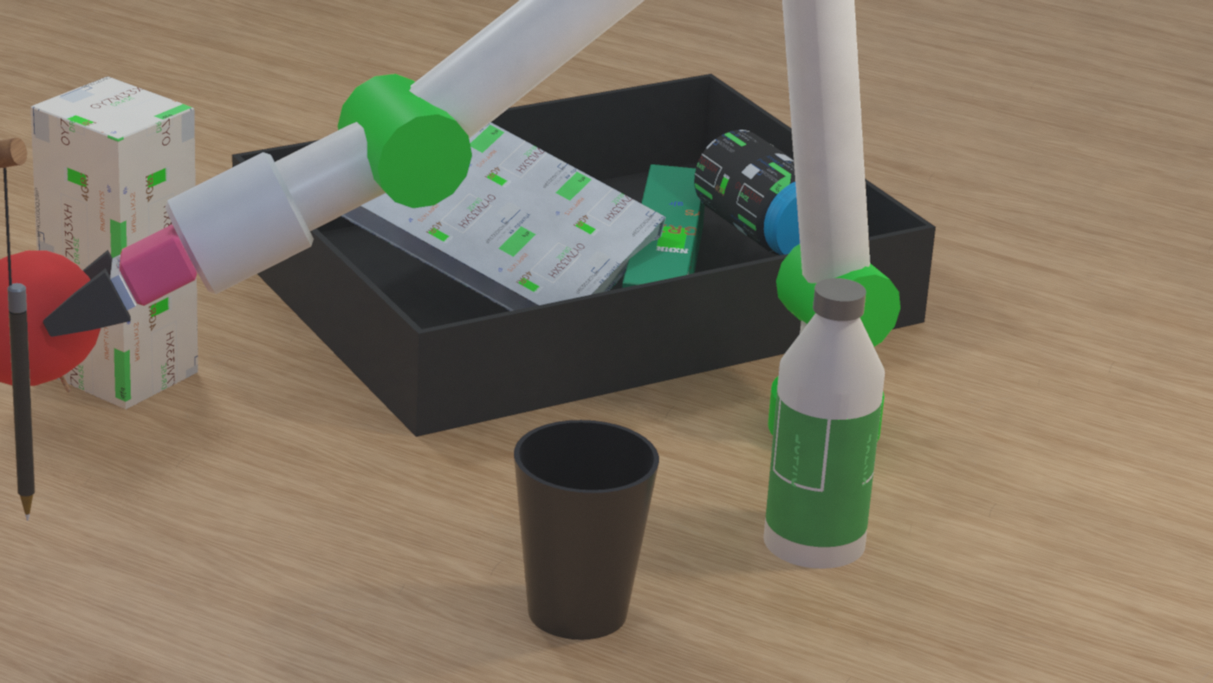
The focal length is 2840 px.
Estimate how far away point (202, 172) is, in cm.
216.5
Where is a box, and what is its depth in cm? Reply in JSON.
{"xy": [113, 204], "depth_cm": 176.8}
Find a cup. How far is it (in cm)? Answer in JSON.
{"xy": [582, 525], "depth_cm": 157.8}
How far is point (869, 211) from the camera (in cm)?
203.2
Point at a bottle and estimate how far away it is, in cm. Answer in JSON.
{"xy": [825, 434], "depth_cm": 166.5}
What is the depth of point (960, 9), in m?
2.566
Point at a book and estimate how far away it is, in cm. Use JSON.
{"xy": [520, 226], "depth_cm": 194.4}
